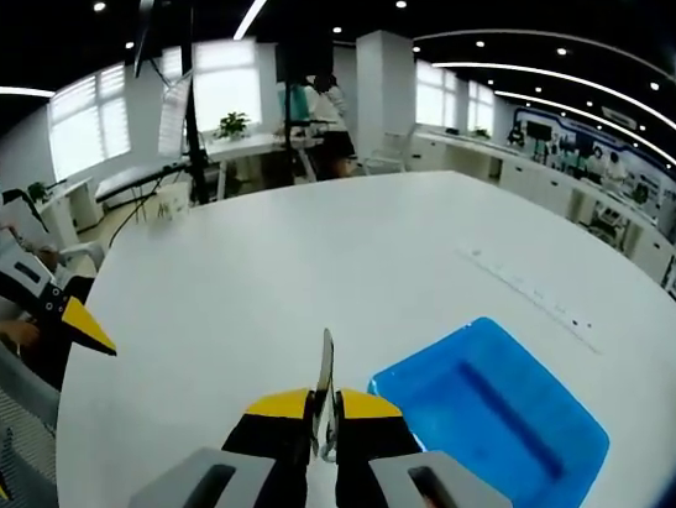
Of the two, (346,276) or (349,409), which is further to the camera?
(346,276)

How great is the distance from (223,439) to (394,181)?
74.1 centimetres

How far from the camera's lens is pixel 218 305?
0.892 feet

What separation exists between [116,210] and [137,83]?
6.791 ft

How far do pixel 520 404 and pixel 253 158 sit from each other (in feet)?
9.52

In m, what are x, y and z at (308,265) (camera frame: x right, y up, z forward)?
(-0.040, -0.015, 0.348)

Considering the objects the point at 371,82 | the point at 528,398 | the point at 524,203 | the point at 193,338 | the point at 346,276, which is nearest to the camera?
the point at 528,398

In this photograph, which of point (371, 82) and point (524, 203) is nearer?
point (524, 203)

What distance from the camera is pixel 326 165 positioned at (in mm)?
2238

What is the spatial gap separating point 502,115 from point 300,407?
712.5 cm

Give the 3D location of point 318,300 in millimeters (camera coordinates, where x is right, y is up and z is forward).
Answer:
(-22, -52, 287)

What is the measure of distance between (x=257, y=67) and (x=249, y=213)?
4137 millimetres

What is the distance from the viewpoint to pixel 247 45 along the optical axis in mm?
3000

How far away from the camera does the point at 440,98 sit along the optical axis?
4304 millimetres

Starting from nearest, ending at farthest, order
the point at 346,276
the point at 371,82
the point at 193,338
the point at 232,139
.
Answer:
the point at 193,338 → the point at 346,276 → the point at 232,139 → the point at 371,82

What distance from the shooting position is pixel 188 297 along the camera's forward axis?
281 millimetres

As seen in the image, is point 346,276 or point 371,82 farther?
point 371,82

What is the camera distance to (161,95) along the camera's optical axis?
2790 mm

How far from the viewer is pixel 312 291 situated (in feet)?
0.99

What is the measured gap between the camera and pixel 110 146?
2.67 m

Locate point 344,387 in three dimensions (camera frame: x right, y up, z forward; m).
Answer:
(0.006, -0.108, 0.193)

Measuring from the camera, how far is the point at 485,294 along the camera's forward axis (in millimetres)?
296

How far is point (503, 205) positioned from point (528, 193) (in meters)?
1.88
